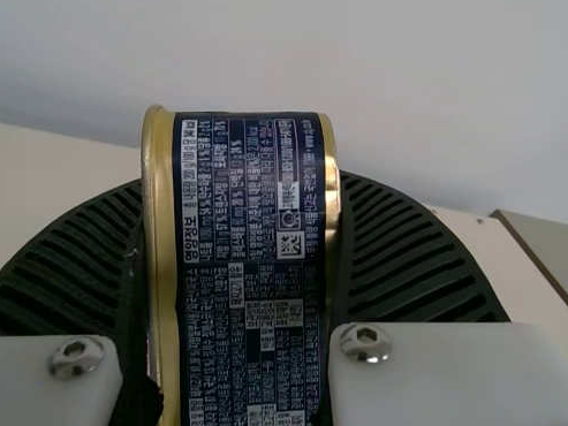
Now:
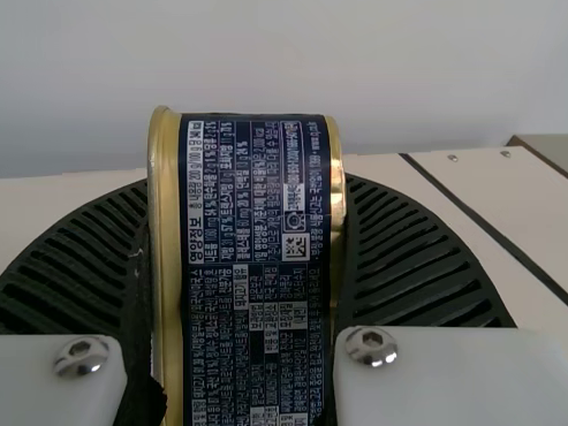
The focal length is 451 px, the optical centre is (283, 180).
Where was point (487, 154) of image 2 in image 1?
[465, 218]
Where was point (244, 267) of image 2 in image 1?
moved
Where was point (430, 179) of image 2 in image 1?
hidden
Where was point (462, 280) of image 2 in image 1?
on the gripper
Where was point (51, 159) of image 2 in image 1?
hidden
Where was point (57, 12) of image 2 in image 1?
[186, 60]
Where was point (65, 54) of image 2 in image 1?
[181, 85]
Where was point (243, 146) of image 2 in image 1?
moved
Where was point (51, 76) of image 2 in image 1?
[169, 96]
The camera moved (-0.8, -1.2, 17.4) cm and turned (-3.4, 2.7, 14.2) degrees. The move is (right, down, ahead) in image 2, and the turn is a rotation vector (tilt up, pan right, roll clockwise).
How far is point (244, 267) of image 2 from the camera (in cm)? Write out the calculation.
Same point in image 1: it moved, so can't triangulate
Depth ≈ 10.7 cm
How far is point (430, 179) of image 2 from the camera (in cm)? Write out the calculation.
Same point in image 1: hidden, so can't triangulate
Depth ≈ 51.7 cm
